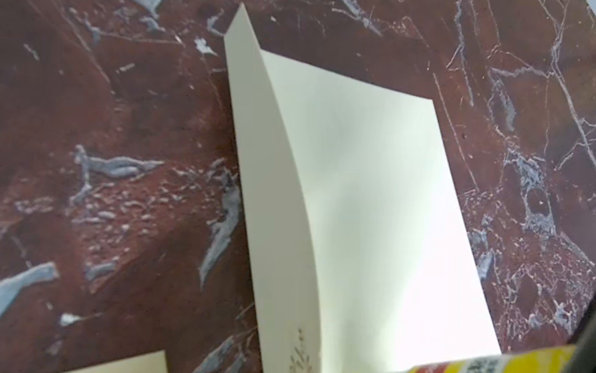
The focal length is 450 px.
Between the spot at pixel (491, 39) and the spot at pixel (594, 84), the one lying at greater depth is the spot at pixel (594, 84).
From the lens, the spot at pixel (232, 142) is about 155 millimetres away.
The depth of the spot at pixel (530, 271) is 214 millimetres.
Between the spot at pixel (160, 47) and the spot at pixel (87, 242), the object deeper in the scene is the spot at pixel (160, 47).
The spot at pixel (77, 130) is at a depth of 131 millimetres.
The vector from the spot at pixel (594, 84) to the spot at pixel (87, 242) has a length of 365 millimetres.
